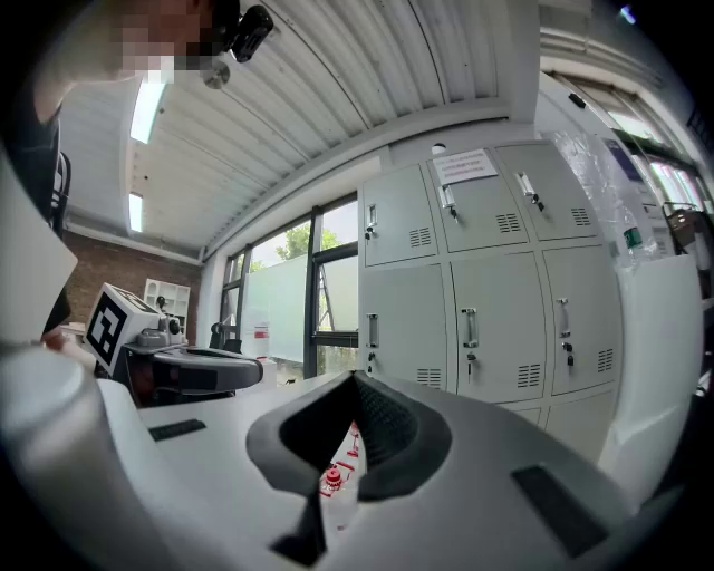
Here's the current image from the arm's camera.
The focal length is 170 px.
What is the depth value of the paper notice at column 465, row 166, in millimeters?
481 millimeters
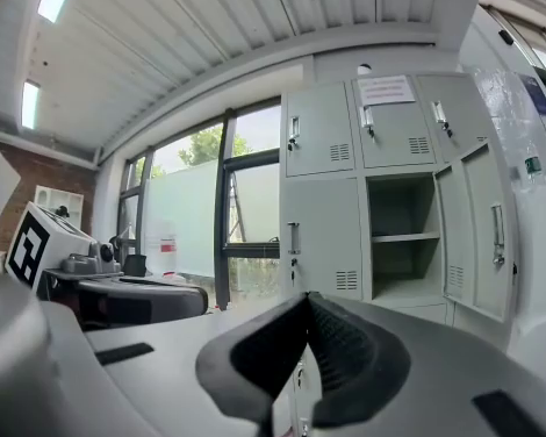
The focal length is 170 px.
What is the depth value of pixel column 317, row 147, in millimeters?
609 millimeters
